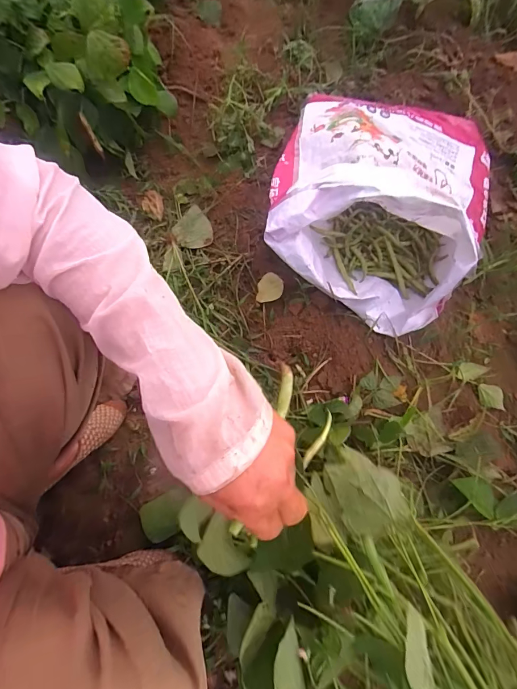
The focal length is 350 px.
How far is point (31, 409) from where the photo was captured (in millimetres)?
321

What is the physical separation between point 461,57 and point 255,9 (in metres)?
0.633

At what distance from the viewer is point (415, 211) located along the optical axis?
1.754 feet

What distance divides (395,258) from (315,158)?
261 millimetres

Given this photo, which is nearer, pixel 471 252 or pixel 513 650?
pixel 513 650

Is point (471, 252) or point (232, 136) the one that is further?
point (232, 136)

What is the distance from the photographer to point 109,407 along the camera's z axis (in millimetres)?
643

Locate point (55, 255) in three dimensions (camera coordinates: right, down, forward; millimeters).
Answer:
(-144, -64, 252)

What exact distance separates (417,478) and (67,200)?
2.085 ft

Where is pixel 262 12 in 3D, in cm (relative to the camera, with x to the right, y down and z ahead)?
(1.1, -103.2, 109.6)

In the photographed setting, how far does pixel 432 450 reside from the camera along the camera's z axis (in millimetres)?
623

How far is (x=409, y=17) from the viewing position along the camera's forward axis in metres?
1.031

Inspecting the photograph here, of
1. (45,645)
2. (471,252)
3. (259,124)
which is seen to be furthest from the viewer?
(259,124)

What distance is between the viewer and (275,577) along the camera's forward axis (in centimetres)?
43.7

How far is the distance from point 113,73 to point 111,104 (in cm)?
7.4

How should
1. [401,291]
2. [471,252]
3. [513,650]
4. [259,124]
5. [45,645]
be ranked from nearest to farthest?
[45,645], [513,650], [471,252], [401,291], [259,124]

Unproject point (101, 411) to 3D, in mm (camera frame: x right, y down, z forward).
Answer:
(-278, 120, 627)

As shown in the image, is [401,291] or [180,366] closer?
[180,366]

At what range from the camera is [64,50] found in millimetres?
718

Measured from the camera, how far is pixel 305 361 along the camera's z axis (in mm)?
703

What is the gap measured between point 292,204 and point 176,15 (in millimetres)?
907

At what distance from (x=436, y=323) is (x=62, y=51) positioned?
93.9cm

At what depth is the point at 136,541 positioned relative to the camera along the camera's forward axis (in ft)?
1.896
